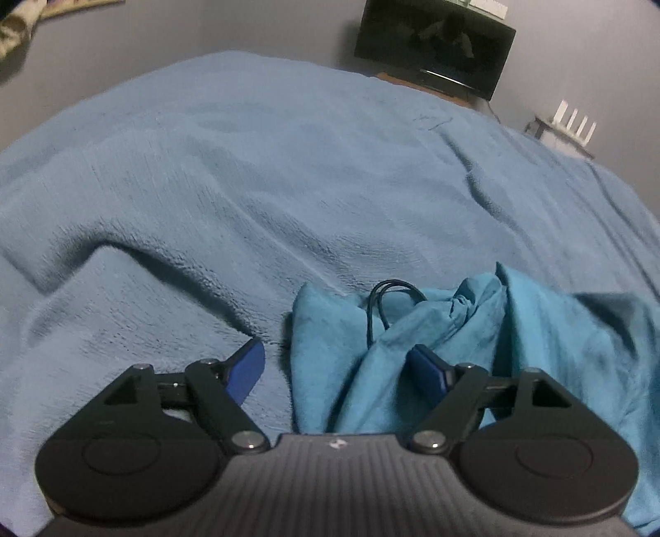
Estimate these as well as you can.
[INFO] range to the surface at (x=309, y=253): 210 mm
[INFO] nearest pick (the surface at (x=364, y=91), the surface at (x=286, y=141)): the surface at (x=286, y=141)
[INFO] the surface at (x=551, y=450) z distance from camera: 48 mm
